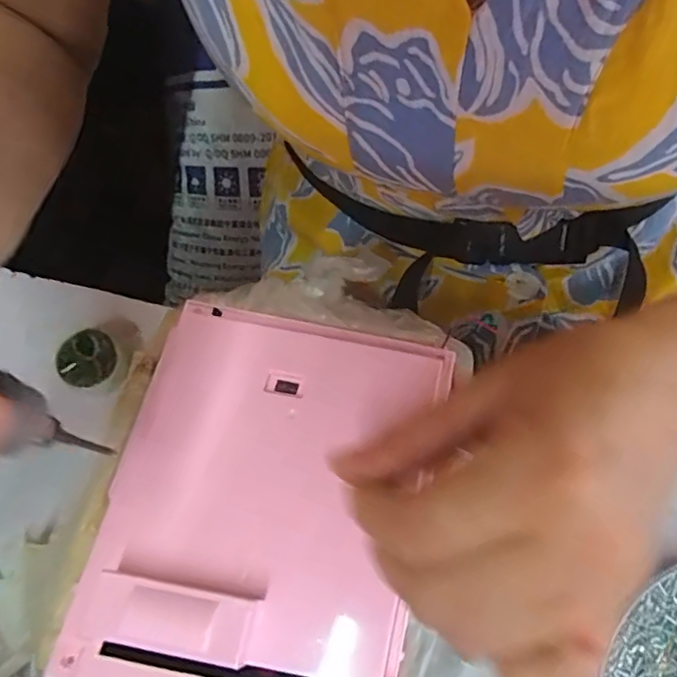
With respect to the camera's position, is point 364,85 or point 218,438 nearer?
point 364,85

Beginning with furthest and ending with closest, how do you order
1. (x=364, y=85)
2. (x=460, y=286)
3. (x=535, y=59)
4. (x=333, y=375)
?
(x=460, y=286) → (x=333, y=375) → (x=364, y=85) → (x=535, y=59)

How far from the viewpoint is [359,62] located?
0.206 m

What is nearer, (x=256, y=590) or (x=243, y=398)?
(x=256, y=590)

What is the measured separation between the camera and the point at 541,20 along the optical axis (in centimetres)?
17.7

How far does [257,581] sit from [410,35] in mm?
203

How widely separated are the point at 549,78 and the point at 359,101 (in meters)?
0.069

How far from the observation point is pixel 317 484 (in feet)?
0.771

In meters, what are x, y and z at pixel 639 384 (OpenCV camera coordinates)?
(0.088, 0.013, 0.157)

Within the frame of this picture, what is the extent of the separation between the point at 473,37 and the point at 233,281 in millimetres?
771

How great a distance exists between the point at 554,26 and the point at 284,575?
21.4 cm

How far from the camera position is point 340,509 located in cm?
23.0

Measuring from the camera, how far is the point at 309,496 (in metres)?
0.234

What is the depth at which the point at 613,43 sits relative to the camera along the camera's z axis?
0.176 m

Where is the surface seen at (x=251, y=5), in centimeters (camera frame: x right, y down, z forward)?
(-2.8, -11.5, 20.9)

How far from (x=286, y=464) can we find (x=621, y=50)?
19.3 cm

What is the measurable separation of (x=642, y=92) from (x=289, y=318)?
0.568 feet

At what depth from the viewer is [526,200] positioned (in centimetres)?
24.6

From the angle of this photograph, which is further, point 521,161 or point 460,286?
point 460,286

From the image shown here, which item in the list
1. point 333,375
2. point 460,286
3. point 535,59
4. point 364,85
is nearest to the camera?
point 535,59

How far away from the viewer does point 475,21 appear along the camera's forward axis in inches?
7.22

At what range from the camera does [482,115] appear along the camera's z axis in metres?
0.207

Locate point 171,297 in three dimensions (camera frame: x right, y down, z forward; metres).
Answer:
(-0.266, -0.066, 1.013)
